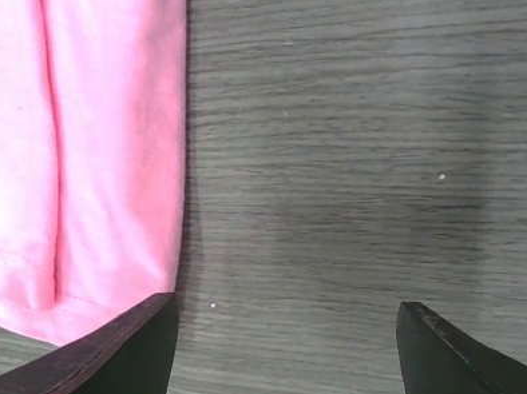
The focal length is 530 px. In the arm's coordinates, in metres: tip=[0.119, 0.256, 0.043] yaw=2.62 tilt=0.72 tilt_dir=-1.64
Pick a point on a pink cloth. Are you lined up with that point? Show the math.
Pink cloth: at (27, 52)
Spot straight below the gripper: (321, 284)
Error right in the picture ≈ -0.109 m
Error up in the picture ≈ 0.078 m
Picture right, in the arm's axes = (cos(yaw), sin(yaw)) = (cos(2.62), sin(2.62)) = (-0.867, 0.498)
Picture up, in the arm's axes = (-sin(yaw), cos(yaw)) = (-0.498, -0.867)
Move = error right × picture right + error up × picture up = -0.109 × (-0.867, 0.498) + 0.078 × (-0.498, -0.867) = (0.056, -0.122) m
Goal = tip + move = (0.119, 0.256) + (0.056, -0.122) = (0.175, 0.134) m
Distance to move = √(0.056² + (-0.122)²) = 0.134 m
Lined up (within 0.02 m)? 0.134 ≥ 0.02, so no
